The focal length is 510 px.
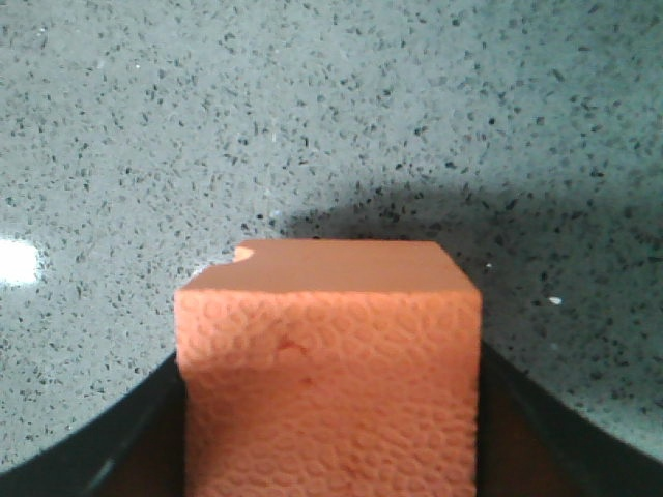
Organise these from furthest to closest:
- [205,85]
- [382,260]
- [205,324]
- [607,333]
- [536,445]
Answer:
1. [205,85]
2. [607,333]
3. [382,260]
4. [205,324]
5. [536,445]

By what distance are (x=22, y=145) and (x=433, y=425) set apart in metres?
0.19

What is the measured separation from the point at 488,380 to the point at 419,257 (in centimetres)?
4.0

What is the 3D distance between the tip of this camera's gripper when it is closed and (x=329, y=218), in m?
0.07

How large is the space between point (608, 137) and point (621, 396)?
0.08m

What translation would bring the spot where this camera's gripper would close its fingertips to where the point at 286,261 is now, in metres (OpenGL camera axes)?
(-0.013, 0.026, -0.003)

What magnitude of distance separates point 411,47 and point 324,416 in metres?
0.11

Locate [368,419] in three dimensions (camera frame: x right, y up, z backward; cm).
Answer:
(0.8, -3.6, -10.0)

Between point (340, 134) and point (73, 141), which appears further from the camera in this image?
point (73, 141)

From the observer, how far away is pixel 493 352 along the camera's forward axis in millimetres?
102

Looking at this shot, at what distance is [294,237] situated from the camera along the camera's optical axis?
0.17 m

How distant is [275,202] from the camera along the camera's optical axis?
17.5cm

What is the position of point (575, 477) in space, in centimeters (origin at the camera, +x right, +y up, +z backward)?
(3.0, -2.9, -6.2)

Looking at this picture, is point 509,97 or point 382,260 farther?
point 509,97

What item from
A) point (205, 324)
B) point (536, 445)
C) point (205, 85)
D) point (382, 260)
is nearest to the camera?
point (536, 445)

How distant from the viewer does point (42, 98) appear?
7.69 inches

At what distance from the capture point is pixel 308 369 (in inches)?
3.88

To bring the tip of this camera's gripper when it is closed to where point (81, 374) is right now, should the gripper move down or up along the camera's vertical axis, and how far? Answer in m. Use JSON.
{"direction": "down", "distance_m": 0.022}

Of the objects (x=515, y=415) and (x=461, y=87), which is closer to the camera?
(x=515, y=415)

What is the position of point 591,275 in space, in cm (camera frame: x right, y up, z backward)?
(7.7, -1.2, -15.1)

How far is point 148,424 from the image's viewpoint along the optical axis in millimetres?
78

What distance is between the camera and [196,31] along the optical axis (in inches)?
6.96

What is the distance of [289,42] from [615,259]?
4.75 inches

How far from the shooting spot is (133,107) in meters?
0.19

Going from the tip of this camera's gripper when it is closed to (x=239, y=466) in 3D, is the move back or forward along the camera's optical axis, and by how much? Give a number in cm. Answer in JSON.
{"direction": "back", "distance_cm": 1.8}

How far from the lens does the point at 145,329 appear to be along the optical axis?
0.19 meters

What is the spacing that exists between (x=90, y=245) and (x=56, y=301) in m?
0.03
